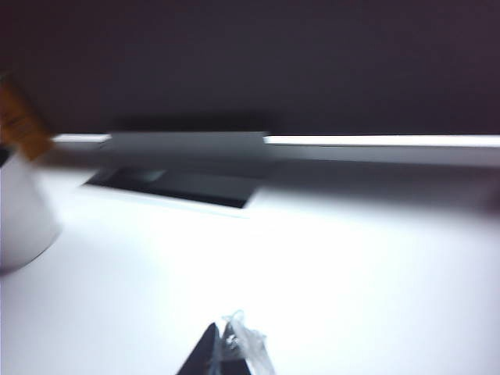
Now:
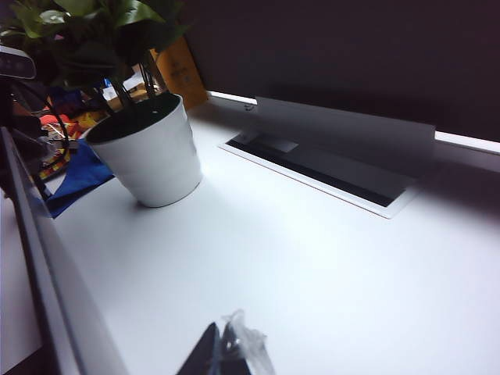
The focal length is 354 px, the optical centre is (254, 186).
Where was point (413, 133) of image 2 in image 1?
[251, 141]
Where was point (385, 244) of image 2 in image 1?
[246, 241]
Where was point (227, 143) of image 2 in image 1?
[85, 184]
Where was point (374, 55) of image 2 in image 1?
[204, 79]
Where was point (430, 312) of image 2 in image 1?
[288, 285]
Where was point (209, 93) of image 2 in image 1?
[57, 137]
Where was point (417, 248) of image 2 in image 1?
[271, 236]
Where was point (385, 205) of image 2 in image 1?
[241, 207]
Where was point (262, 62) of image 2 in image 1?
[103, 98]
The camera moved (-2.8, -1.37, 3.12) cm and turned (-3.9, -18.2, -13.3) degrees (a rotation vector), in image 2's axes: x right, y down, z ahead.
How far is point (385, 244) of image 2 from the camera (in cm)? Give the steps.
In image 1: (246, 241)
Lens distortion: small
Corrected for the turn = (246, 241) rotated by (3.9, 18.2, 13.3) degrees = (350, 228)
Parallax in x = 350 − 385 = -35 px
Pixels from centre = 350 − 254 = 96 px
Depth = (focal length × move right − pixels from centre × move ahead) ÷ parallax = (354 × (-2.8) − 96 × 3.12) ÷ (-35) = (-991.2 − 299.52) ÷ (-35) = -1290.72 ÷ (-35) = 36.9 cm
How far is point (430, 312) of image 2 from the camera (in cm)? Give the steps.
In image 1: (288, 285)
Lens distortion: small
Corrected for the turn = (288, 285) rotated by (3.9, 18.2, 13.3) degrees = (383, 285)
Parallax in x = 383 − 430 = -47 px
Pixels from centre = 383 − 254 = 129 px
Depth = (focal length × move right − pixels from centre × move ahead) ÷ parallax = (354 × (-2.8) − 129 × 3.12) ÷ (-47) = (-991.2 − 402.48) ÷ (-47) = -1393.68 ÷ (-47) = 29.7 cm
